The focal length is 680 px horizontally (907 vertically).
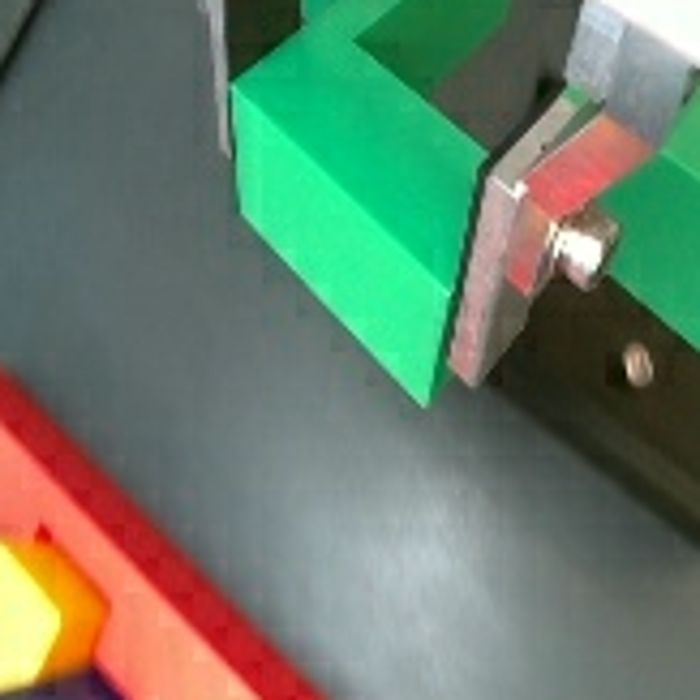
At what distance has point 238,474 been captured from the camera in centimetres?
30.3

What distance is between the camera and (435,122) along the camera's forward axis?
15.4 centimetres

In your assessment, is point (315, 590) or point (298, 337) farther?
point (298, 337)

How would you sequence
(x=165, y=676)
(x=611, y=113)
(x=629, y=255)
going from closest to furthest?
(x=611, y=113), (x=629, y=255), (x=165, y=676)

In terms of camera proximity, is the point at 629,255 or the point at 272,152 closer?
the point at 272,152

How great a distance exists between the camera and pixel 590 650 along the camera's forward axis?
0.260 m

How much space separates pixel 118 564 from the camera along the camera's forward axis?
249 millimetres

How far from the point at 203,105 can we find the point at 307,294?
3.84 inches

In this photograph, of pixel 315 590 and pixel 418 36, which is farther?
pixel 315 590

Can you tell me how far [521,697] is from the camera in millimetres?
262

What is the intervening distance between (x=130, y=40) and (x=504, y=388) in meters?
0.244

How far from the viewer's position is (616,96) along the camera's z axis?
106 millimetres

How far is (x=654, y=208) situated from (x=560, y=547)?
0.439 ft

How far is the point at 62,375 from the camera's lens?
13.06 inches

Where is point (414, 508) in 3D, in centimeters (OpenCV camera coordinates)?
(2.7, 5.0, 28.3)

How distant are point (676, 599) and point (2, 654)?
244 millimetres

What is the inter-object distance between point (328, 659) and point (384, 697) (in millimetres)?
26

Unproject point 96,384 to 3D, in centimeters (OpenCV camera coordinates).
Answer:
(-12.5, 1.3, 32.7)

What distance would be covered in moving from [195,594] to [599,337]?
0.180 meters

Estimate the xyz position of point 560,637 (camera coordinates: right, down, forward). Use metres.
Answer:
(0.081, 0.084, 0.263)

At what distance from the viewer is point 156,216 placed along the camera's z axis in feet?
1.101

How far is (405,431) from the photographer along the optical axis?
0.950 feet

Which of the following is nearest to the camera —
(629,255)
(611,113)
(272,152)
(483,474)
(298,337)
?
(611,113)
